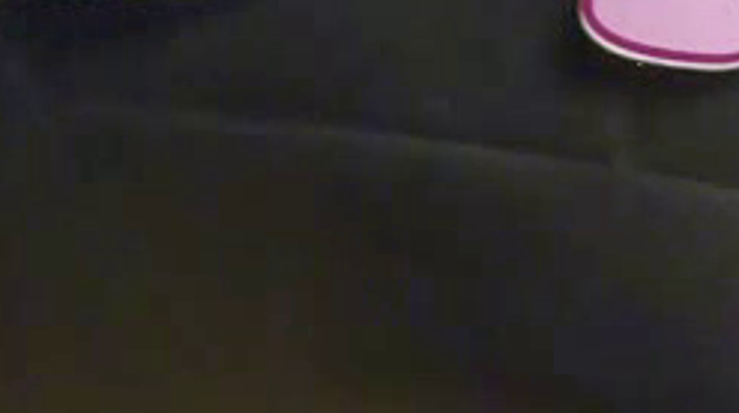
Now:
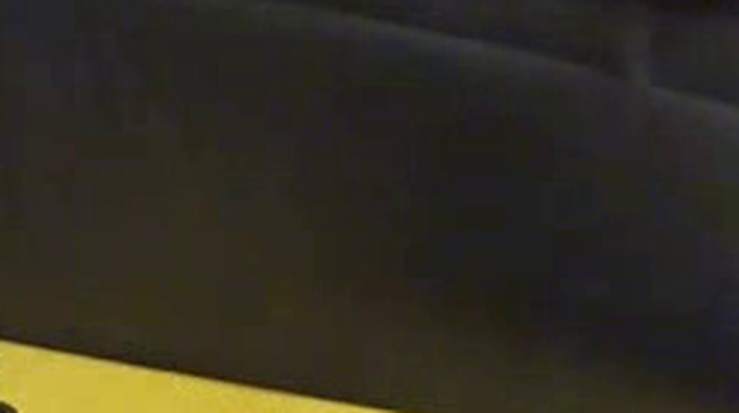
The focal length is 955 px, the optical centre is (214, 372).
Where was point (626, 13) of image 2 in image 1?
[610, 103]
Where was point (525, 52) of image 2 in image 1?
[511, 149]
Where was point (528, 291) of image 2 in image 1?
[526, 377]
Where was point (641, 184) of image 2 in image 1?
[629, 265]
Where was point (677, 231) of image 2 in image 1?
[665, 307]
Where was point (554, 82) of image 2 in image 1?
[541, 176]
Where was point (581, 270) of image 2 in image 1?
[576, 352]
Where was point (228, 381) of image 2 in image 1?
out of view
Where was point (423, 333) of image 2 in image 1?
out of view
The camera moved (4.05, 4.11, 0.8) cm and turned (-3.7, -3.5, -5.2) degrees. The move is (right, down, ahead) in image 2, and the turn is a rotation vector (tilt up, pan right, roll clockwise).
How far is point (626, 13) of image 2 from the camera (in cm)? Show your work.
Same point in image 1: (610, 103)
Lens distortion: too large to triangulate
Depth ≈ 44.7 cm
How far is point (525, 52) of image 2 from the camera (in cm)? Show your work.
Same point in image 1: (511, 149)
Lens distortion: too large to triangulate
Depth ≈ 47.2 cm
